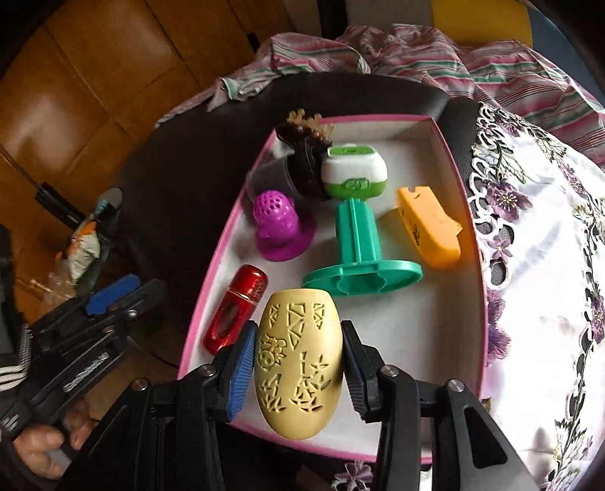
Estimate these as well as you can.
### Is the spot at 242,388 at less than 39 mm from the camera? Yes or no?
no

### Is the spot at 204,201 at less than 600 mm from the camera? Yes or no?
yes

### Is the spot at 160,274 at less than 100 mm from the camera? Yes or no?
no

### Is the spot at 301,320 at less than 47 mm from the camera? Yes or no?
no

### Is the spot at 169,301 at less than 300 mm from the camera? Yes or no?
yes

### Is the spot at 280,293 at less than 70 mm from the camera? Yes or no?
no

